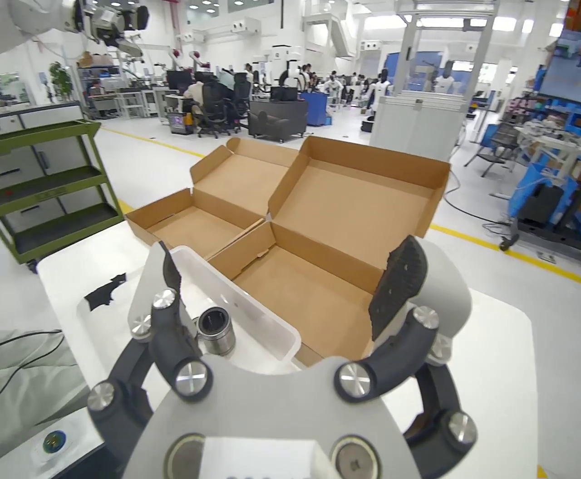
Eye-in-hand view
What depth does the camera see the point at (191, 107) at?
~3.685 m
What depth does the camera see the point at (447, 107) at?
~2.183 m
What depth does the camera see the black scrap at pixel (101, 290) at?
~0.345 m
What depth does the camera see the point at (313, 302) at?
~0.435 m
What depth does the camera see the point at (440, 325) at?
~0.076 m
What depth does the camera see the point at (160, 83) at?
~4.339 m
